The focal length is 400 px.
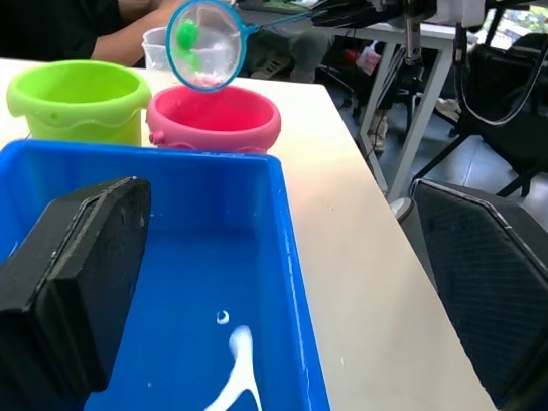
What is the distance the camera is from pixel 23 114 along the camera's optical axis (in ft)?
0.996

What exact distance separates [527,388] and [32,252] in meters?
0.083

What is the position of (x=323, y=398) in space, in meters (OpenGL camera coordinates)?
(0.020, -0.077, -0.155)

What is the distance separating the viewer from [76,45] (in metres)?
0.846

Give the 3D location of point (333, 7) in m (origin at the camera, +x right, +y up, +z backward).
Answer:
(0.048, 0.159, -0.320)

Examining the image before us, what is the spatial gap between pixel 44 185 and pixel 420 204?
11.19 inches

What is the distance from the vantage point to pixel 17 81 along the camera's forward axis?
323mm

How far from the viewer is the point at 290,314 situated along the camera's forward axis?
7.38 inches

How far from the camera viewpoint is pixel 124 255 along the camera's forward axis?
7.6 centimetres

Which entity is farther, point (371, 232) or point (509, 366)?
point (371, 232)

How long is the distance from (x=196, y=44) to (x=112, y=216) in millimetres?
304

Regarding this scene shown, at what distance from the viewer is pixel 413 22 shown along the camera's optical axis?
0.299 m

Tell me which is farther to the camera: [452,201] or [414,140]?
[414,140]

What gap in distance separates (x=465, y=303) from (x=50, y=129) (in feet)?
1.051

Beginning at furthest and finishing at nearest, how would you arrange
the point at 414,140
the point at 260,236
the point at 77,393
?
1. the point at 414,140
2. the point at 260,236
3. the point at 77,393

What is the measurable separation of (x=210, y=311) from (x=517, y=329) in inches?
8.36

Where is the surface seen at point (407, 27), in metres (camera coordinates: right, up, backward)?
(0.102, 0.136, -0.306)

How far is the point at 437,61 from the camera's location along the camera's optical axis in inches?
47.63

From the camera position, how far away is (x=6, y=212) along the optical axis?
0.847 ft

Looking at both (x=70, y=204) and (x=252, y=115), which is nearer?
(x=70, y=204)

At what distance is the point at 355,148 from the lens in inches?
20.09

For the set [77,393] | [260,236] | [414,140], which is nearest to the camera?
[77,393]

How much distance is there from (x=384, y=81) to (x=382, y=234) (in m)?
1.571
